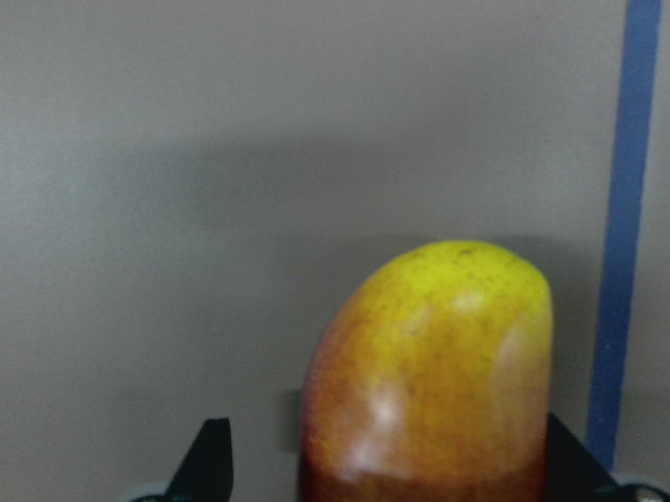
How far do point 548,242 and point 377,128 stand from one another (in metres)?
0.062

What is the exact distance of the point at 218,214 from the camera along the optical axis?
0.153 meters

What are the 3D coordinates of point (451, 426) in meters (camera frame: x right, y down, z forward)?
(0.025, 0.038, 0.106)

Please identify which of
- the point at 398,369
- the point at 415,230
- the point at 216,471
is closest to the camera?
the point at 398,369

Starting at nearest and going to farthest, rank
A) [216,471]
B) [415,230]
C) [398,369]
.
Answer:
[398,369] < [216,471] < [415,230]

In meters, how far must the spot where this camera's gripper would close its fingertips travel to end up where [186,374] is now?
0.065

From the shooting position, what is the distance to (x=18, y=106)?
15.3 centimetres

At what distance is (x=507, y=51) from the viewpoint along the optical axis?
0.141 metres

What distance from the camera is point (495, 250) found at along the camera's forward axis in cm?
12.1

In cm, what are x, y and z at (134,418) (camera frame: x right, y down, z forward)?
(-6.9, 5.6, 16.4)

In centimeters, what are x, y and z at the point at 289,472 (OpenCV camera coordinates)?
(-1.6, 7.3, 16.2)

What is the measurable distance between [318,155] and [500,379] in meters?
0.082

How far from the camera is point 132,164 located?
153mm

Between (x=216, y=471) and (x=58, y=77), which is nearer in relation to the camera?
(x=216, y=471)

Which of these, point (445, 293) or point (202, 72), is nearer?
point (445, 293)

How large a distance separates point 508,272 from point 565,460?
5.0cm

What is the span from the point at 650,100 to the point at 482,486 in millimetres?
117

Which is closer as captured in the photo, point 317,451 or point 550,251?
point 317,451

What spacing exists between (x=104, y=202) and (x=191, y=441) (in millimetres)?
84

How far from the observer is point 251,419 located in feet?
0.527

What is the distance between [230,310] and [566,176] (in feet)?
0.365

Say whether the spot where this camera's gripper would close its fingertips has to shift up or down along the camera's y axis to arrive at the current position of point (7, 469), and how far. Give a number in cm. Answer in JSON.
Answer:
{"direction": "down", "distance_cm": 1.9}

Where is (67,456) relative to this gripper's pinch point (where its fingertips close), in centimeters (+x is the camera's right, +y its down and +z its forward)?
(-10.6, 1.3, 0.7)

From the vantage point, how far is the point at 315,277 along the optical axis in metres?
0.153

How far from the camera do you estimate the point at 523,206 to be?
0.146m

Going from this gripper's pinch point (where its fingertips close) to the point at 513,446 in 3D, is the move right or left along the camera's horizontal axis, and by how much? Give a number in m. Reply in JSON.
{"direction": "right", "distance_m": 0.028}

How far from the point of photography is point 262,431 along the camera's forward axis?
161mm
